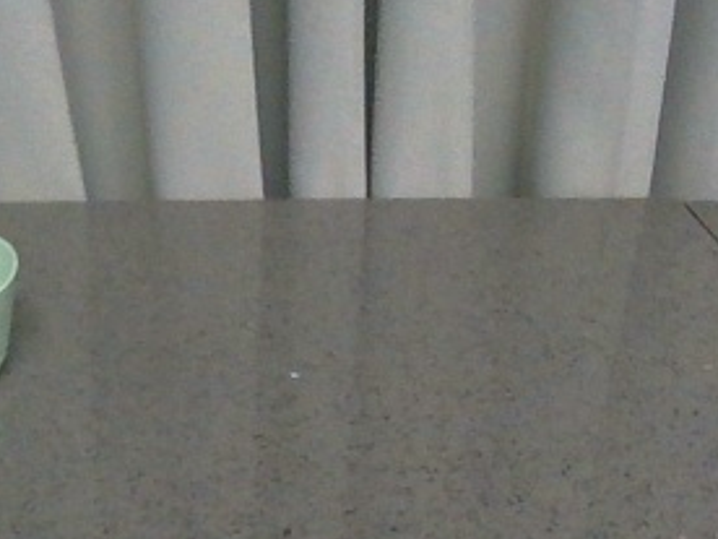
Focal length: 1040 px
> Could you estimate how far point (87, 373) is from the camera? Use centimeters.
43.9
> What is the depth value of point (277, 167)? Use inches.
25.6
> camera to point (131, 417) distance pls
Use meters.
0.408
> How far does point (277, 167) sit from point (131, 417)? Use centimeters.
27.4
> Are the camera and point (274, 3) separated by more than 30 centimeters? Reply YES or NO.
YES
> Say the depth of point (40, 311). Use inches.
19.4
